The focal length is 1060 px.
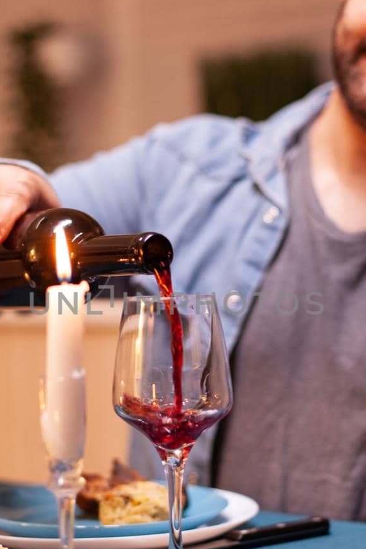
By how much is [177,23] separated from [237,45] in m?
0.30

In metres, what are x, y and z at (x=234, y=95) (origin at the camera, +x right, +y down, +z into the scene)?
(0.18, -0.61, 3.60)

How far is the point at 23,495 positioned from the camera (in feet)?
3.68

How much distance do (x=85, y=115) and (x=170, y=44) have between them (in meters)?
0.46

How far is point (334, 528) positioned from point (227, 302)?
0.63 m

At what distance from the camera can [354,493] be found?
5.19 ft

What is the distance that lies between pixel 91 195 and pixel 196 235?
0.62ft

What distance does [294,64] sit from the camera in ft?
11.4

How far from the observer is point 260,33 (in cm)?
375

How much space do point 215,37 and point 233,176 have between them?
220cm

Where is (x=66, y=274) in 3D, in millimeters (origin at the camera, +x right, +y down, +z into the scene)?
(-79, 0, 714)

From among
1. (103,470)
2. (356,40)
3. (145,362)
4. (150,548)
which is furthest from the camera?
(103,470)

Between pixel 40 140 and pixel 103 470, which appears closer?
pixel 103 470

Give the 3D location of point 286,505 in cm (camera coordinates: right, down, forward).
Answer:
(16, 36, 162)

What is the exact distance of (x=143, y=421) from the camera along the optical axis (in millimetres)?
809

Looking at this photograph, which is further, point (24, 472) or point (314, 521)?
point (24, 472)

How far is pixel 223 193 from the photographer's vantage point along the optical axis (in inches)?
69.9

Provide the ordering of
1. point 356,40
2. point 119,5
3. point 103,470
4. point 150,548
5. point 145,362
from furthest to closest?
point 119,5
point 103,470
point 356,40
point 150,548
point 145,362

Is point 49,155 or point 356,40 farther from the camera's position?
point 49,155

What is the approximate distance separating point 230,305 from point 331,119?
0.38 meters

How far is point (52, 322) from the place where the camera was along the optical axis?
2.16 ft

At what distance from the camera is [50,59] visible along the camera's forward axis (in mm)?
4040

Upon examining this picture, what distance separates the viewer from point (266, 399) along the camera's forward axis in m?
1.64
